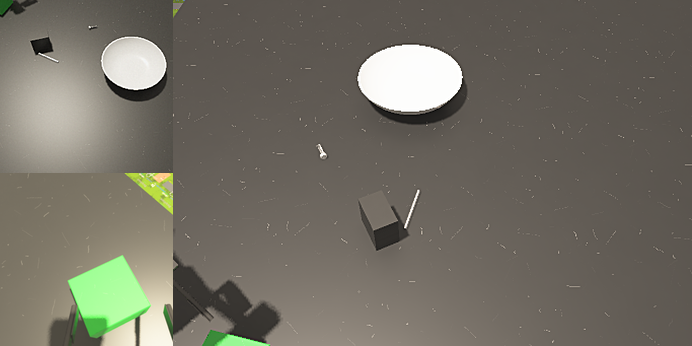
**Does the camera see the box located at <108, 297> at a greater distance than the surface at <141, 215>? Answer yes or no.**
no

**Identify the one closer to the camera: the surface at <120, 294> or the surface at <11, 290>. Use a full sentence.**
When the surface at <120, 294> and the surface at <11, 290> are compared by distance to the camera, the closer is the surface at <120, 294>.

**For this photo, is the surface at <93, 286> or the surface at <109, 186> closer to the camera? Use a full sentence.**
Looking at the surface at <93, 286> and the surface at <109, 186>, the camera sits closer to the surface at <93, 286>.

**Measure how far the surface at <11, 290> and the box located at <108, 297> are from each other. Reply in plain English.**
Straight-line distance, the surface at <11, 290> to the box located at <108, 297>: 154 mm.

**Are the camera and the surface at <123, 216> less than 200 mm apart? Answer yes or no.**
no

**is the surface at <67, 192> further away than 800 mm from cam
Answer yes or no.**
no

